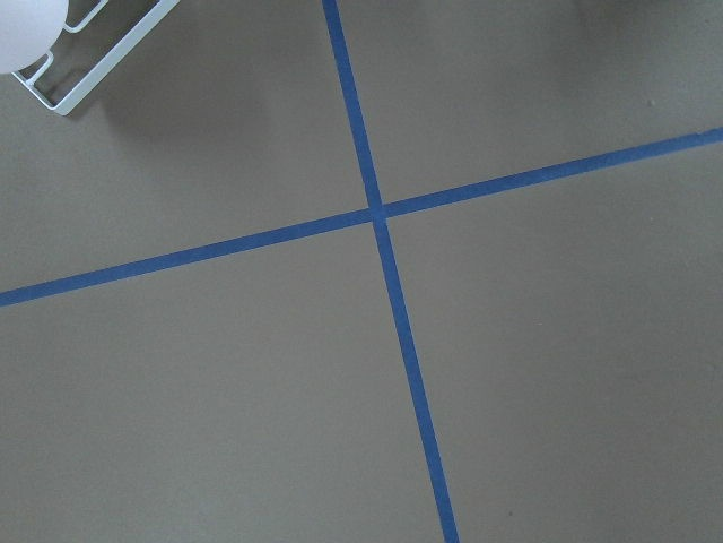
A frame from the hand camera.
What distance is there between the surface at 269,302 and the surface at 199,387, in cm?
8.1 cm
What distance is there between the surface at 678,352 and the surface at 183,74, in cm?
41.4 cm
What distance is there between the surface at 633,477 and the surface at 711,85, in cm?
29.0 cm
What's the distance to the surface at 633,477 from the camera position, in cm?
38.0 cm
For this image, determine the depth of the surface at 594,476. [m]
0.380 m
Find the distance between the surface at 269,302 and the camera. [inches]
15.2 in
